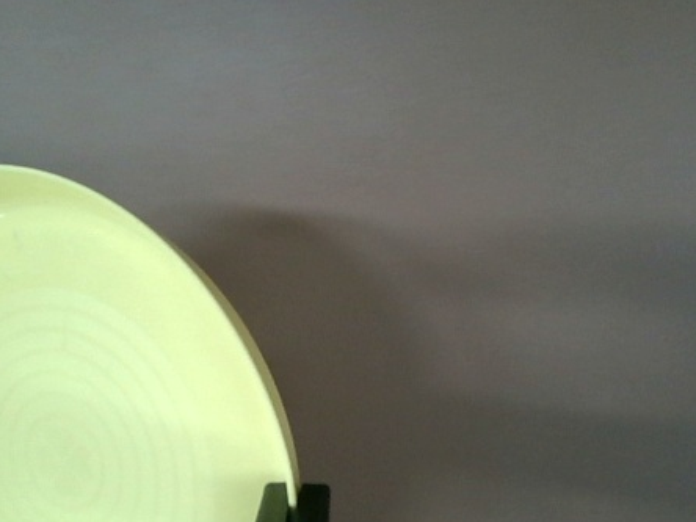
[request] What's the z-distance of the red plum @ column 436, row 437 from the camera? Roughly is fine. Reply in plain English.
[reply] I can't find the red plum in this picture.
[request] Find the worktop. Give the pixel, then the depth in m.
[reply] column 541, row 159, 0.25 m
[request] Find a yellow plate and give the pixel.
[reply] column 41, row 425
[request] Estimate how far the spot at pixel column 348, row 284 lies from the spot at pixel column 505, row 355 in the physical scene. Roughly is fine. Reply in plain English.
[reply] approx 0.07 m
[request] Guess how far the spot at pixel column 123, row 491 is from the lens. Roughly is fine. Reply in plain English.
[reply] 0.19 m from the camera.
